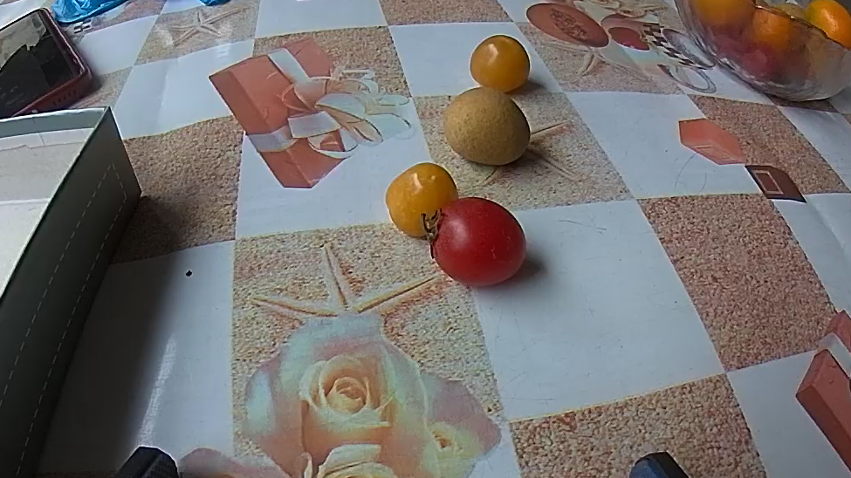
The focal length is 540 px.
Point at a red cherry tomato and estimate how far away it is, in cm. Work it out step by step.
Pixel: (480, 245)
Endpoints: (437, 231), (524, 254)
Size in the image = sqrt((524 - 437)**2 + (254 - 231)**2) = 90 px
Actual size ~ 2.3 cm
Distance from the camera = focal length * actual size / size in the image = 540 * 2.3 / 90 = 13.8 cm
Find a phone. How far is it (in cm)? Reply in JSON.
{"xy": [24, 68], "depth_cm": 21.8}
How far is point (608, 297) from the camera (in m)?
0.141
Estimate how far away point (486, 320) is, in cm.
13.7
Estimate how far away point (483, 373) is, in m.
0.128
